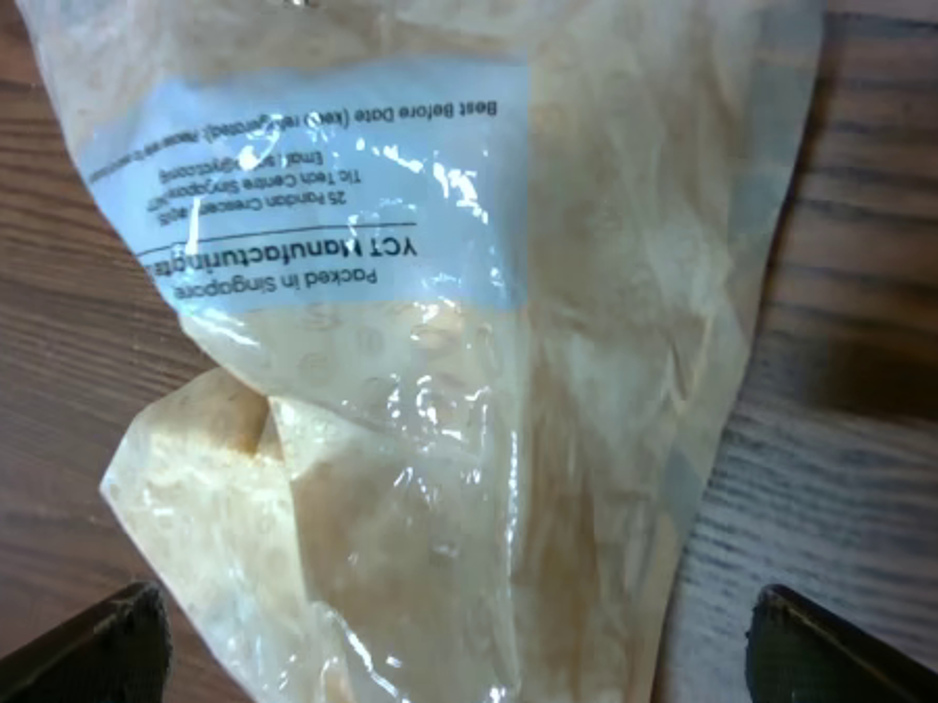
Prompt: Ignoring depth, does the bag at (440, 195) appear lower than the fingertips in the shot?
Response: no

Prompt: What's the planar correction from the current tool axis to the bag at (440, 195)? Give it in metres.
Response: left: 0.002 m; up: 0.056 m

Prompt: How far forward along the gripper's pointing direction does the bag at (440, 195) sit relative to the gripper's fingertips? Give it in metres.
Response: 0.017 m

